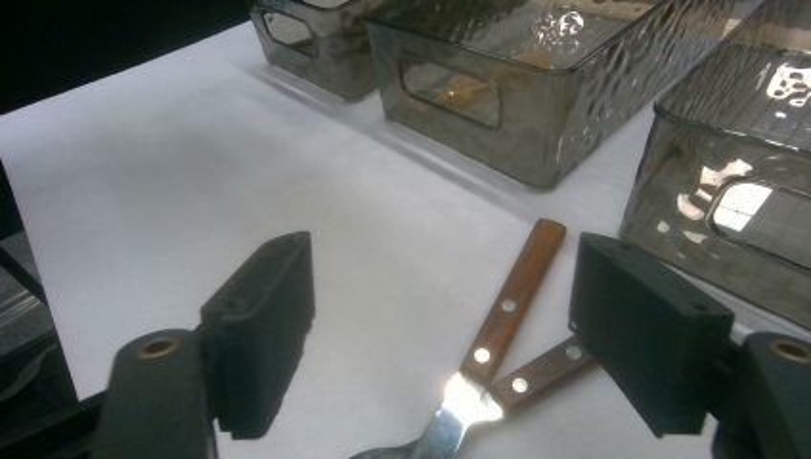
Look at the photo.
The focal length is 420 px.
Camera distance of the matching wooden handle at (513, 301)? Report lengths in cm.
Around 18.9 cm.
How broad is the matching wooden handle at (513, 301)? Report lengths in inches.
Probably around 0.5 in.
